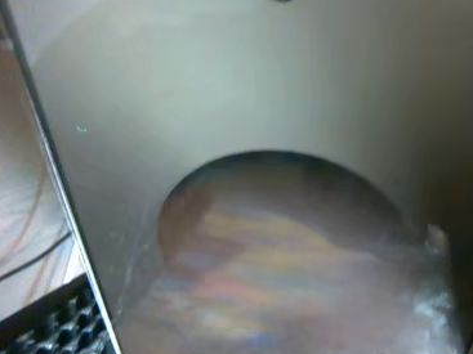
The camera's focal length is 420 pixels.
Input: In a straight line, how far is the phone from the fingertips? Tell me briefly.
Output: I'd put it at 5.8 centimetres.
